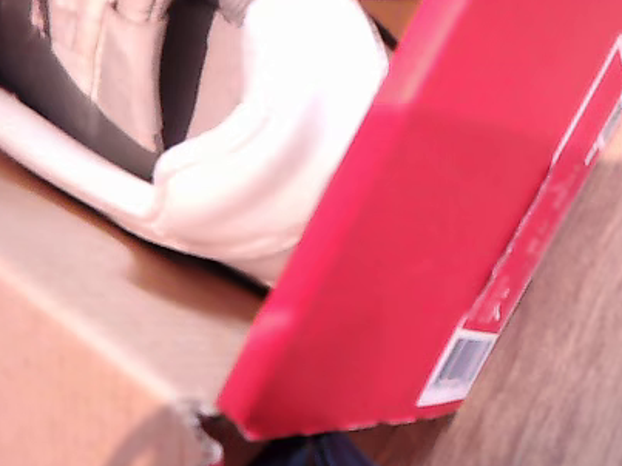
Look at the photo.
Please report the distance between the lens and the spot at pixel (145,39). 160mm
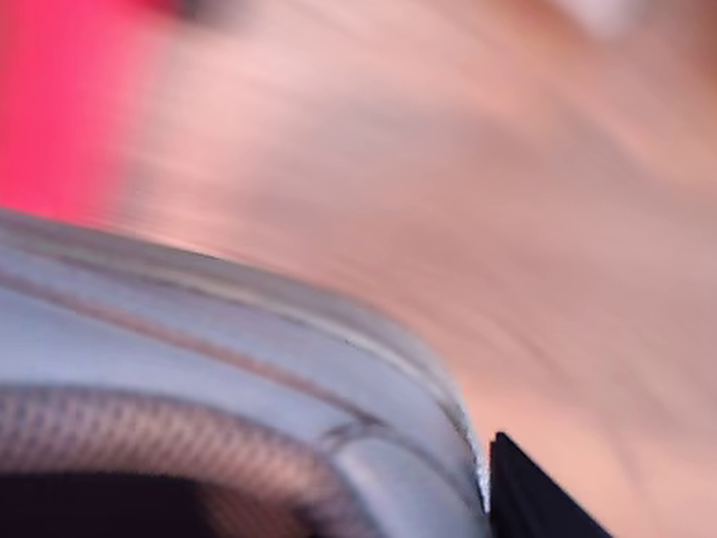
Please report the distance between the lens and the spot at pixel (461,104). 361mm
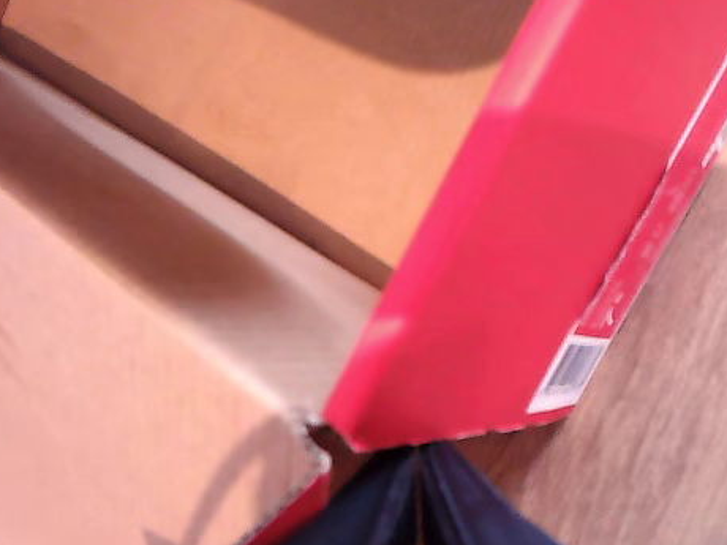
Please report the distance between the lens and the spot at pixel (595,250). 135mm
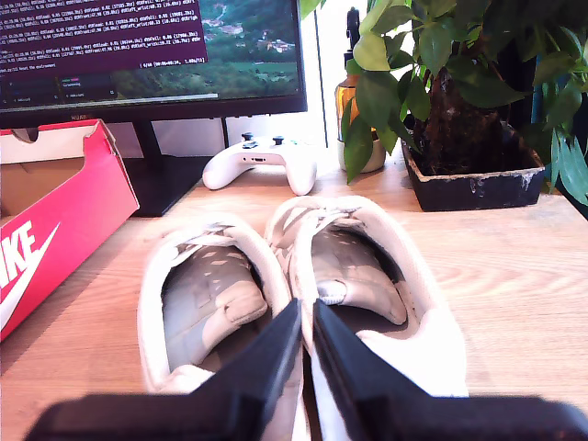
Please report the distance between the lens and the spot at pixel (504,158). 479mm
